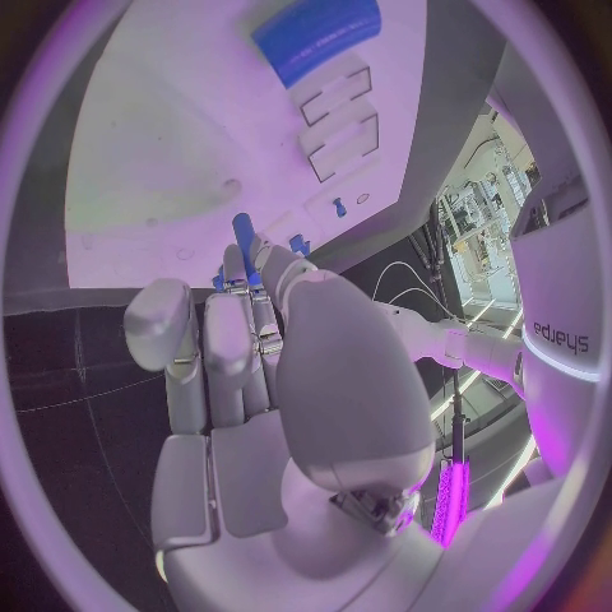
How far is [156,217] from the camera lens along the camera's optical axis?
0.379ft

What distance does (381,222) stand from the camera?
384 millimetres

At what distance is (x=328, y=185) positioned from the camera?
0.189 metres

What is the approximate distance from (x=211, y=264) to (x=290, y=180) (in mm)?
159

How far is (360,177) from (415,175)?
139 mm

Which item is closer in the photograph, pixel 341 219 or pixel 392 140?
pixel 392 140

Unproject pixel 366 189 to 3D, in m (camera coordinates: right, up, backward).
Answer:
(0.101, 0.140, -0.225)

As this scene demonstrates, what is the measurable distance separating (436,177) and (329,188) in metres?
0.279

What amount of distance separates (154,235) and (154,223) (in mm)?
17

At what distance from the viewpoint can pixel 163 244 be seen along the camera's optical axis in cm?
15.1

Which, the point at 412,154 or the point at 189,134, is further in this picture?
the point at 412,154

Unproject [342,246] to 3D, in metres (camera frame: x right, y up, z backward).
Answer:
(0.114, 0.125, -0.439)

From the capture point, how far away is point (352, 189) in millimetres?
212

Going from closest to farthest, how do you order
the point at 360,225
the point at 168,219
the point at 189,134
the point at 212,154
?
the point at 189,134 → the point at 212,154 → the point at 168,219 → the point at 360,225

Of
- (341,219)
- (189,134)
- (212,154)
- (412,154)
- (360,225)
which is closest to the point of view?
(189,134)

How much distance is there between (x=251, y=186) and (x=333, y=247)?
11.76 inches

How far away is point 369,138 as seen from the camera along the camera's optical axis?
0.120 meters

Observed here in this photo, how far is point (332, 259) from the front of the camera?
50.0 cm

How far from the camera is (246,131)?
9.9 cm

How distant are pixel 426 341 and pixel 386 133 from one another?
0.403 metres

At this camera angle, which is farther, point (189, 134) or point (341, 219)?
point (341, 219)

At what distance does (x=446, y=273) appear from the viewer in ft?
3.592

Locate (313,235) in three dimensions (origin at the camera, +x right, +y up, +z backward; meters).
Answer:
(0.024, 0.099, -0.295)
